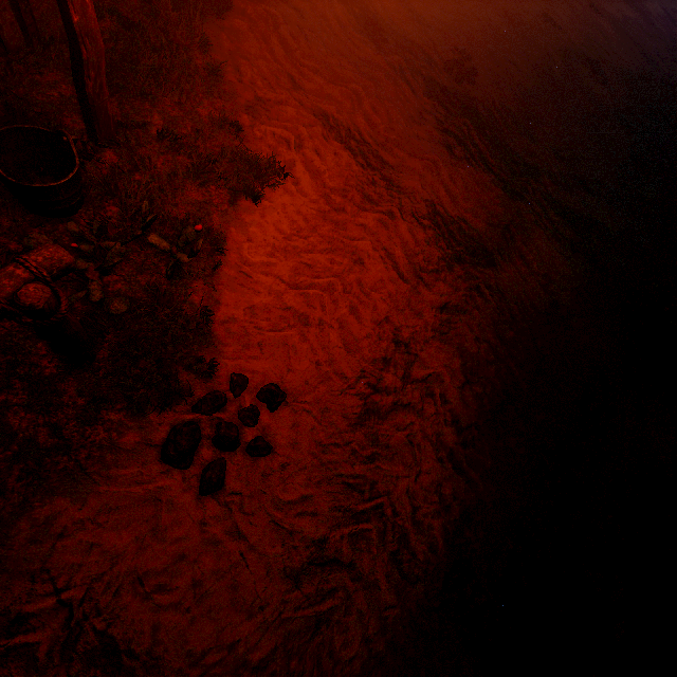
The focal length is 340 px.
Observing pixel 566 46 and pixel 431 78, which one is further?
pixel 566 46

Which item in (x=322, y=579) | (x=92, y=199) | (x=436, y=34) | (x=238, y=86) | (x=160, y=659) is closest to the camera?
(x=160, y=659)

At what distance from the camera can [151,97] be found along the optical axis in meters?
3.20

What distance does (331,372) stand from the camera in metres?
2.92

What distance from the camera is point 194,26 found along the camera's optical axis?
3.53 metres

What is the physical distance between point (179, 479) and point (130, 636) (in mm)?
808

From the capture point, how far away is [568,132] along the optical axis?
6.87m

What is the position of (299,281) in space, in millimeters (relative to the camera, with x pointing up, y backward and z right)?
(526, -3148, -359)

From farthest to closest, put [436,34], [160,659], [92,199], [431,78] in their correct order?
[436,34] > [431,78] > [92,199] > [160,659]

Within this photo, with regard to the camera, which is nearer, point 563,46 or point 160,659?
point 160,659

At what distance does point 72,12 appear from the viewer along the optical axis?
200 cm

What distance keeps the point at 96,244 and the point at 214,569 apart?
2377 millimetres

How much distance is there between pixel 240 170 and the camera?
3.16m

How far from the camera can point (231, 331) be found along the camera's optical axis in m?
2.71

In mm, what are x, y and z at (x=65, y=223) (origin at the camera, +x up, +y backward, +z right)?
(847, -2498, -2018)

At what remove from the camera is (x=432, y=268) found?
3.87 meters

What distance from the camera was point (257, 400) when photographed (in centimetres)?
261

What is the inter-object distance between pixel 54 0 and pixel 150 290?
2643 millimetres

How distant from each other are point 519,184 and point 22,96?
19.8 feet

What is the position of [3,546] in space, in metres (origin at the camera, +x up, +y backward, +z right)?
(-1.12, -1.82, -1.80)

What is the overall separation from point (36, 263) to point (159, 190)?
1.52m

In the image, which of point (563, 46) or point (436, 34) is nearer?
point (436, 34)

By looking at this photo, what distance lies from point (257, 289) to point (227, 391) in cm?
93
